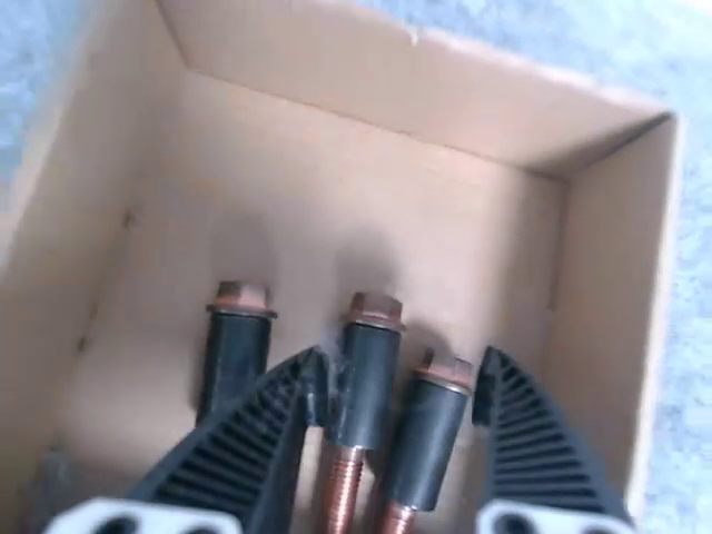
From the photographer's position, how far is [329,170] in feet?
0.568

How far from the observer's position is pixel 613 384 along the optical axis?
0.130m

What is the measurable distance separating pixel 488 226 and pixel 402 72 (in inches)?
2.42

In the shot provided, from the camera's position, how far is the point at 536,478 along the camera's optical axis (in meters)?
0.084

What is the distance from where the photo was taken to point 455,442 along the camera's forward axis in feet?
0.529

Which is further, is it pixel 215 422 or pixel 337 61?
pixel 337 61

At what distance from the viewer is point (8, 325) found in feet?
0.359

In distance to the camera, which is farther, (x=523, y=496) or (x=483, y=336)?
(x=483, y=336)

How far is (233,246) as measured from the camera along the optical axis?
6.44 inches

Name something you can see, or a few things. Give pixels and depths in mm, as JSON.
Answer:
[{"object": "open cardboard box", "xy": [389, 78], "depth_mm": 150}]

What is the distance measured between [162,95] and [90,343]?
3.11 inches

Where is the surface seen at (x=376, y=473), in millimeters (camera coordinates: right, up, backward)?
(2, -63, -154)

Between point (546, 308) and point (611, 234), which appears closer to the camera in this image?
point (611, 234)

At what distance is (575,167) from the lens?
6.79 inches

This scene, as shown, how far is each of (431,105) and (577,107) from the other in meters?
0.043

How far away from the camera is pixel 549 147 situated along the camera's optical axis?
0.540 ft

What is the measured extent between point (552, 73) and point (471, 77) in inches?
0.84

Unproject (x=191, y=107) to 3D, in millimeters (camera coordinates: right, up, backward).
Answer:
(-60, 54, -170)
